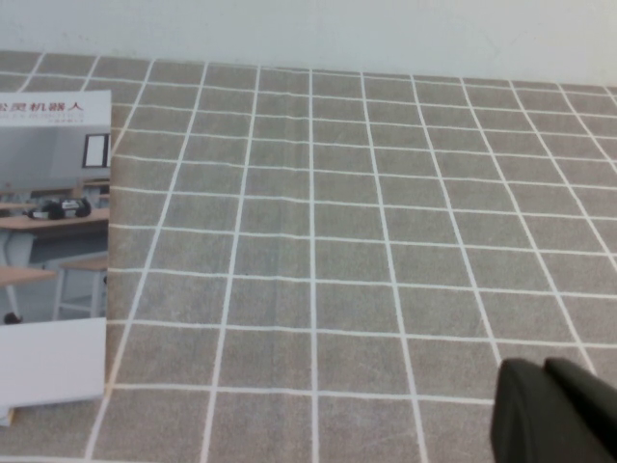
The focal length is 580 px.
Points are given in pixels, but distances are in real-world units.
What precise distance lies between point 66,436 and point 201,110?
0.306m

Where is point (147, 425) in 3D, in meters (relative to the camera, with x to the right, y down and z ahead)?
(-0.072, 0.083, 0.267)

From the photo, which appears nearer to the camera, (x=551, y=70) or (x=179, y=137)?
(x=179, y=137)

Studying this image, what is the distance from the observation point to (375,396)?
29.3 centimetres

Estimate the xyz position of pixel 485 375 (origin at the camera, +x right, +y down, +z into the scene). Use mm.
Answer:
(94, 69, 310)

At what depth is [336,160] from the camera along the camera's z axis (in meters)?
0.455

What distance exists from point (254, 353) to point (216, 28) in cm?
35.2

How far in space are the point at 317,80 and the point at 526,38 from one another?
20.3cm

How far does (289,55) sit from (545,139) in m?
0.245

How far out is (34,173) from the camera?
38.3cm

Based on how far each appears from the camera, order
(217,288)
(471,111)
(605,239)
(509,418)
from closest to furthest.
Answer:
1. (509,418)
2. (217,288)
3. (605,239)
4. (471,111)

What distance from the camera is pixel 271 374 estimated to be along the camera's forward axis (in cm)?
29.6

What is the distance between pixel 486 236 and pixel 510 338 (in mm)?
89

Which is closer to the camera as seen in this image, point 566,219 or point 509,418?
point 509,418

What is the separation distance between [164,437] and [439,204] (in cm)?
25.2

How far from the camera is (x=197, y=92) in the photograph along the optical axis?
516mm

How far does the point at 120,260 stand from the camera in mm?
346

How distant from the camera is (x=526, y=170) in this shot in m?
0.468

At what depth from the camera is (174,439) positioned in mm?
264

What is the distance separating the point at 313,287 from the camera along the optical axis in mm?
346

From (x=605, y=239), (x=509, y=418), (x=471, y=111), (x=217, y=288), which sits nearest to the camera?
(x=509, y=418)

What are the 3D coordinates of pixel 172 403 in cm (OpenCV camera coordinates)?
(-6.3, 7.5, 27.8)

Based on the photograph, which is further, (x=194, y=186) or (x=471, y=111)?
(x=471, y=111)
